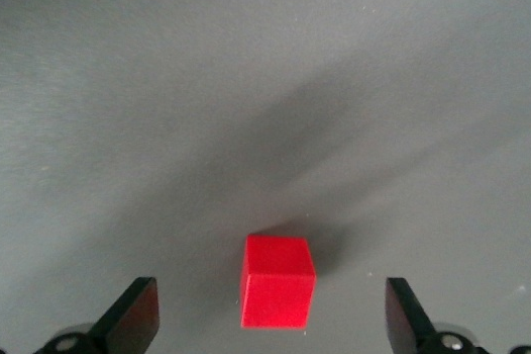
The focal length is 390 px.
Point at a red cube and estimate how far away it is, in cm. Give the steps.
Pixel: (278, 281)
Opposite edges: (277, 328), (279, 237)
Apparent span = √((279 − 277)² + (328 − 237)²) = 91 px
True span ≈ 4.8 cm
Depth = focal length × true span / apparent span = 390 × 4.8 / 91 = 20.6 cm
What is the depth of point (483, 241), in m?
0.249
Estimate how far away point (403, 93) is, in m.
0.207
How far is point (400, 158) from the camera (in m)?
0.220
